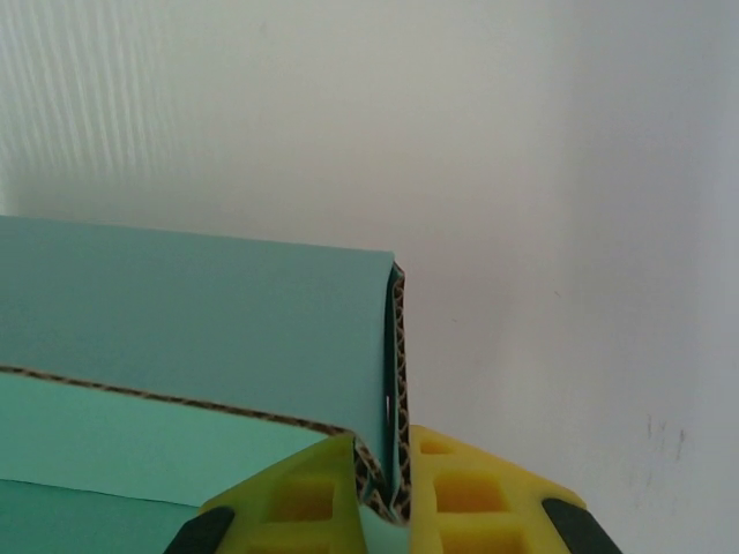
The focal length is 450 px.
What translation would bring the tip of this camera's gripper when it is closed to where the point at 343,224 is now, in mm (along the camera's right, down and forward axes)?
(-12, -56, 88)

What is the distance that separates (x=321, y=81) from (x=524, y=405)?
0.599ft

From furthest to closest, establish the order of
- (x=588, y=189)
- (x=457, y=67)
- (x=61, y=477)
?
(x=588, y=189) → (x=457, y=67) → (x=61, y=477)

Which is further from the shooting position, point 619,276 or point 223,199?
point 619,276

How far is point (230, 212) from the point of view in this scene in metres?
0.17

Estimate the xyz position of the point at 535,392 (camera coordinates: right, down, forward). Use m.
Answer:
(0.084, 0.060, 0.232)

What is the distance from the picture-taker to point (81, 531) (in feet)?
0.46

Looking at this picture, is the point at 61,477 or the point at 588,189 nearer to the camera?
the point at 61,477

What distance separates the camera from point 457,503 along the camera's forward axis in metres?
0.07

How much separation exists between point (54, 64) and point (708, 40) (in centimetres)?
26.6

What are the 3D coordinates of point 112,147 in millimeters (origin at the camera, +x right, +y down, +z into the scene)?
(-88, -44, 152)

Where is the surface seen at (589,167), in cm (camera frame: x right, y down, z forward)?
(10.0, -5.0, 20.6)

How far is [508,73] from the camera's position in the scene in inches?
7.24

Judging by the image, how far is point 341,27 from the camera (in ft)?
0.53

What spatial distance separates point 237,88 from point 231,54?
0.036 ft

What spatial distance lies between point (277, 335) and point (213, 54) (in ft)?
0.38

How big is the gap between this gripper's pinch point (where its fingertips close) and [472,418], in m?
0.14

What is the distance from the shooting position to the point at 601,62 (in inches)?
7.64

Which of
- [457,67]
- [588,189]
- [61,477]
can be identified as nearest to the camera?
[61,477]

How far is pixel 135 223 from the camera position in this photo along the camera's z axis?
0.16m

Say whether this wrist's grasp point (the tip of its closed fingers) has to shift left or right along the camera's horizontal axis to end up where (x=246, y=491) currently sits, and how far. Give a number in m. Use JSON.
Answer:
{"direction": "left", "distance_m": 0.020}

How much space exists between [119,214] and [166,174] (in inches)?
0.85

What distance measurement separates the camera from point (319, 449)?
81 mm

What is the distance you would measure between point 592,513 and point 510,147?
0.22 m

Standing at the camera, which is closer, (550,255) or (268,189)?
(268,189)

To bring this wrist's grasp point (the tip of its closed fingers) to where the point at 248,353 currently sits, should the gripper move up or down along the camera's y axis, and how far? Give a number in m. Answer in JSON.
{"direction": "up", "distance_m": 0.022}

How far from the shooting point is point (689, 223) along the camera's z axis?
23.1 centimetres
